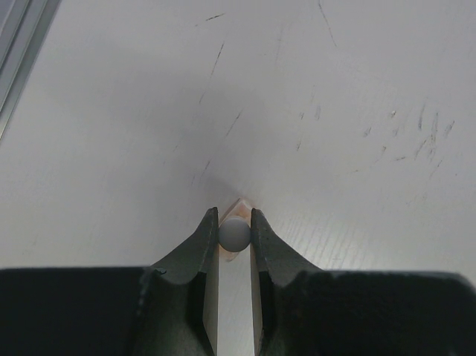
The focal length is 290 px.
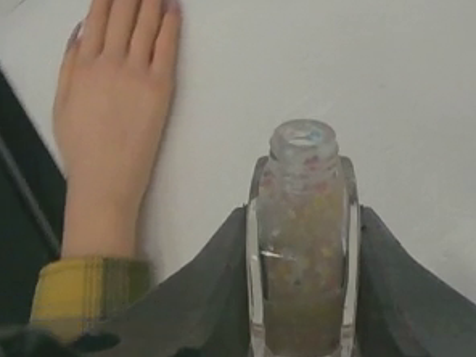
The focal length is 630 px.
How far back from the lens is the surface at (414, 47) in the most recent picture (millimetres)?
about 384 mm
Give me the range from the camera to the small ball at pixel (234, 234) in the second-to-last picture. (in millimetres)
about 122 mm
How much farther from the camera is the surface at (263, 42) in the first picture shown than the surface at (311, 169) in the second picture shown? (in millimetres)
88 mm
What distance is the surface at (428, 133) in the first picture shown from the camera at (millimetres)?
about 195 mm
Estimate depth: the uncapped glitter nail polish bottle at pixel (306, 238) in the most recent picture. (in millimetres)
about 111 mm
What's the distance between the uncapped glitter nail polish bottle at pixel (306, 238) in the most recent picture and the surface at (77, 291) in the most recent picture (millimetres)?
about 290 mm
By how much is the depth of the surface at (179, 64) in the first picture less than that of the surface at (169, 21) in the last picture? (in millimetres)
237 mm
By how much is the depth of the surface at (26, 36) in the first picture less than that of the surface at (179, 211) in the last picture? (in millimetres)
206 mm
